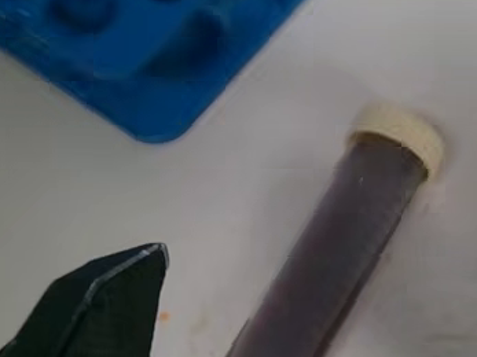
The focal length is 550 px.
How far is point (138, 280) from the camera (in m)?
0.09
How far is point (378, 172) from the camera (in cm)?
19.2
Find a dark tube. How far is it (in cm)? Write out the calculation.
Pixel: (319, 264)
Edge pixels: (288, 253), (360, 293)
Span in pixels = sqrt((360 - 288)**2 + (293 - 253)**2) = 82 px
True span ~ 2.9 cm
Distance = focal length * true span / span in pixels = 550 * 2.9 / 82 = 19.5 cm
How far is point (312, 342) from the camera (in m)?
0.18
